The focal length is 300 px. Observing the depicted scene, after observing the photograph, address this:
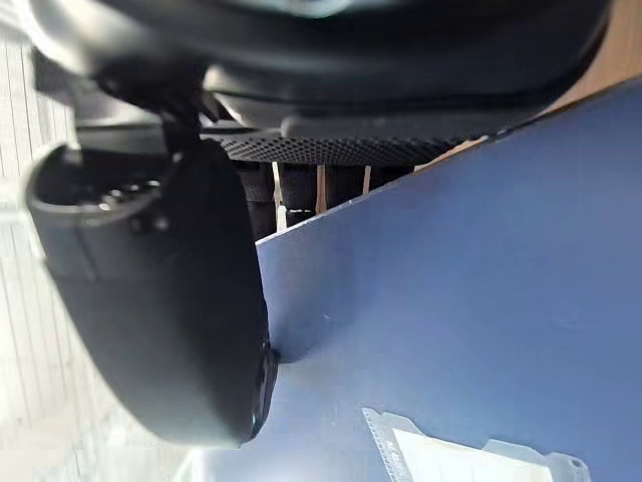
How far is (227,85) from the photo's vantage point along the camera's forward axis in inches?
1.70

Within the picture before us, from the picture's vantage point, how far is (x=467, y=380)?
63 mm

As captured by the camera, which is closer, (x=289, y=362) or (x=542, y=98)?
(x=542, y=98)

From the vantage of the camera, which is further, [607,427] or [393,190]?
[393,190]

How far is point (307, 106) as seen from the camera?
0.153 ft

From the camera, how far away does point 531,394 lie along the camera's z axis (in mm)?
55

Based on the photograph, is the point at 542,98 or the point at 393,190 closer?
the point at 542,98

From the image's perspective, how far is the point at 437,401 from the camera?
67 millimetres

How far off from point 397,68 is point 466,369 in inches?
2.29

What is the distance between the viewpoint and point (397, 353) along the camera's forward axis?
0.243 feet

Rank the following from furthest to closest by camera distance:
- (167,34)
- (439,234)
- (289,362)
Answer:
(289,362)
(439,234)
(167,34)

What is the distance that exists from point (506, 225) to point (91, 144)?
0.067 meters

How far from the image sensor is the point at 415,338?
0.071 m

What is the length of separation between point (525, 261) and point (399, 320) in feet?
0.099

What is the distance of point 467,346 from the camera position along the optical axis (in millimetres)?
64

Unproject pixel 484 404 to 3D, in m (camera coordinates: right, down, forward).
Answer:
(0.032, 0.033, 0.062)

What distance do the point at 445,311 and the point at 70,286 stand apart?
0.215ft

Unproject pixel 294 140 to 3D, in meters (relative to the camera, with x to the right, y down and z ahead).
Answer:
(-0.007, -0.021, 0.062)

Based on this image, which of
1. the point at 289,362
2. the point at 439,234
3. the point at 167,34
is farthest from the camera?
the point at 289,362

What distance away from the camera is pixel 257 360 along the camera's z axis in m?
0.063

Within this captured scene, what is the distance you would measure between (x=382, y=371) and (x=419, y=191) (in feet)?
0.148

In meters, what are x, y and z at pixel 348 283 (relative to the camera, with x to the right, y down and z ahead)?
(0.006, 0.010, 0.078)
